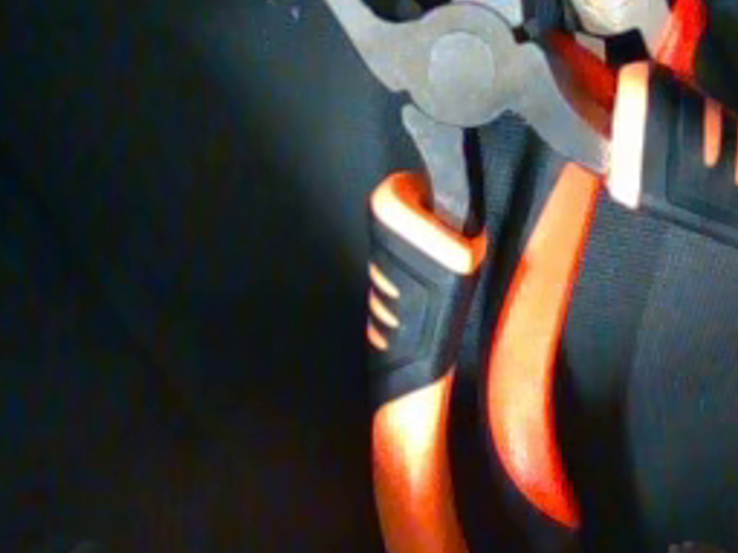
depth at the spot at x=65, y=319 ... 143 mm
estimated depth of the spot at x=15, y=253 ... 141 mm
the spot at x=15, y=253 to the spot at x=65, y=319 dist ... 12 mm
estimated depth of the spot at x=461, y=328 ... 134 mm
